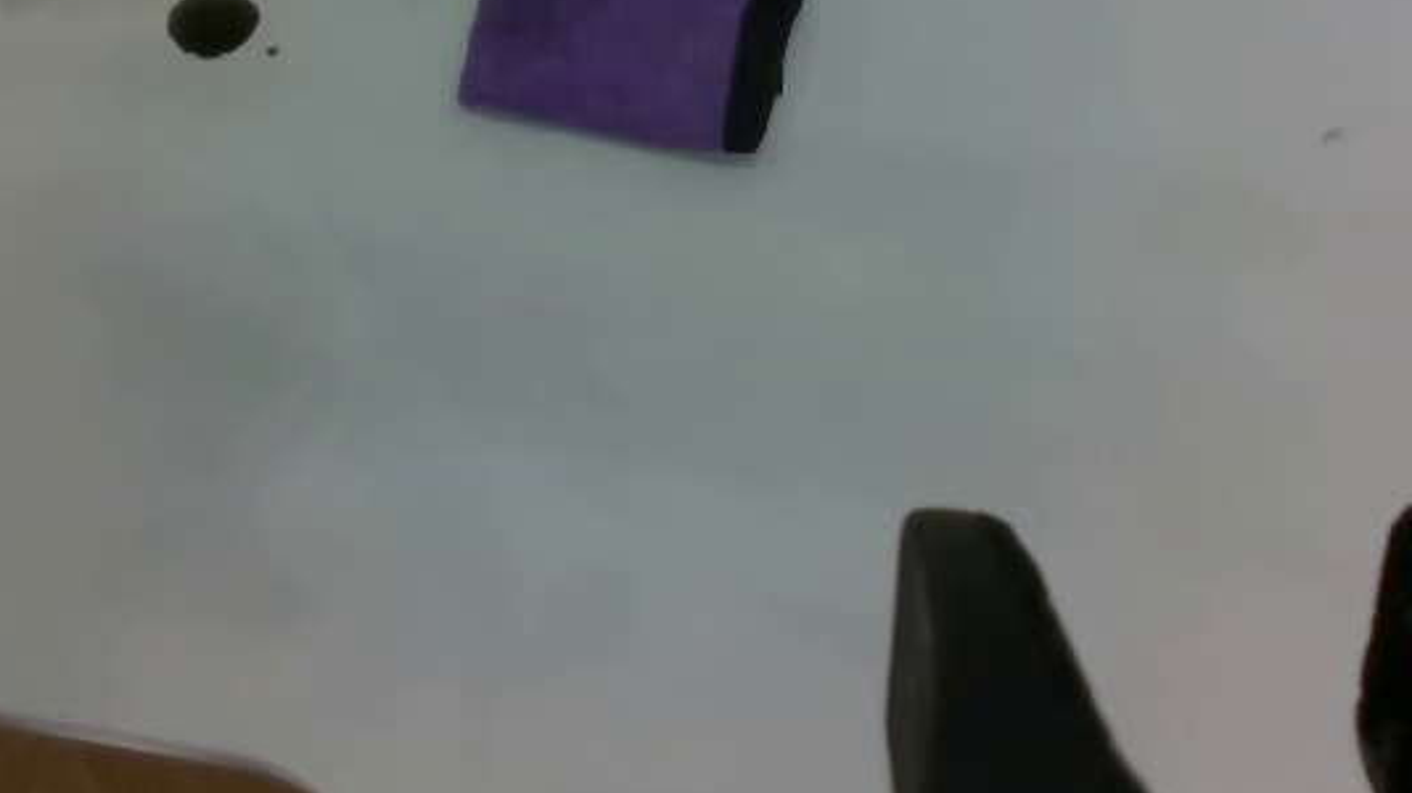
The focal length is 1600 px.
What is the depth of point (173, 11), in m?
0.602
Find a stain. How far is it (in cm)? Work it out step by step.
Location: (210, 22)
Edges: (167, 23), (257, 23)
Span in the image = 257 - 167 = 90 px
Physical span ~ 3.4 cm
Distance from the camera = focal length * physical span / span in the image = 1600 * 3.4 / 90 = 60.4 cm
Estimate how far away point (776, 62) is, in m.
0.566
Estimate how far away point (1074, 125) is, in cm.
55.6
